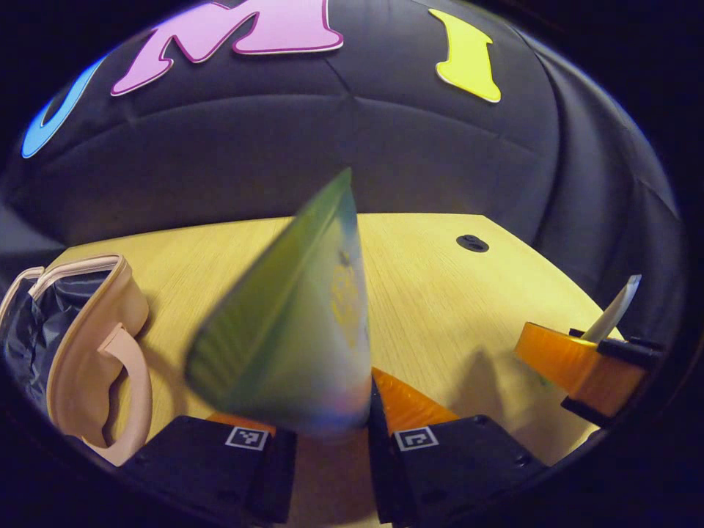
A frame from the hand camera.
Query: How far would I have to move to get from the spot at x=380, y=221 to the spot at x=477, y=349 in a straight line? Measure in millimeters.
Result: Roughly 277 millimeters in a straight line.
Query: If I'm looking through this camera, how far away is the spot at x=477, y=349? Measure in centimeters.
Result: About 19.9 centimeters.
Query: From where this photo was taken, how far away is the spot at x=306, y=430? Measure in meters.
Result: Around 0.072 meters.
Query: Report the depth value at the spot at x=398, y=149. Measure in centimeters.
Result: 31.7 centimeters, roughly.
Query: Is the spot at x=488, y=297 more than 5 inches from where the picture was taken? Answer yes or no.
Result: yes
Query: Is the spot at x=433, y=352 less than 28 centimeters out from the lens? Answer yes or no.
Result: yes
